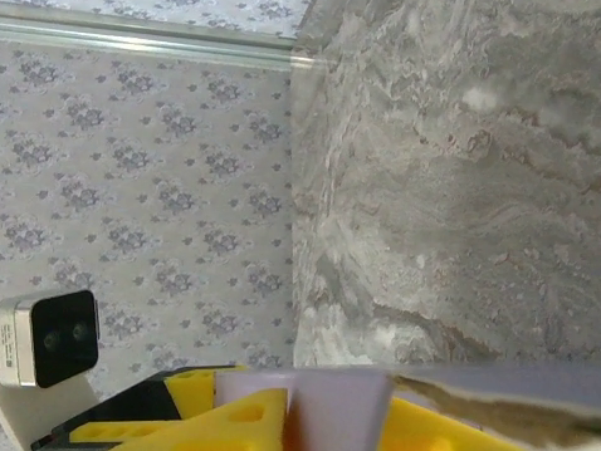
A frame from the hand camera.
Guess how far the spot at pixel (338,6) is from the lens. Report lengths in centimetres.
~51.5 centimetres
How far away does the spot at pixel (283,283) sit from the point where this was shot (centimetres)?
~72.9 centimetres
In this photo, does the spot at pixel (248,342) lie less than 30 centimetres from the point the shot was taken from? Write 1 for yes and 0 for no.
0
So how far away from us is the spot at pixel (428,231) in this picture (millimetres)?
~325 millimetres
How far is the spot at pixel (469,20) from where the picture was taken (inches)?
~11.2 inches
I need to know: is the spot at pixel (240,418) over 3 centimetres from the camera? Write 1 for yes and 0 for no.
1
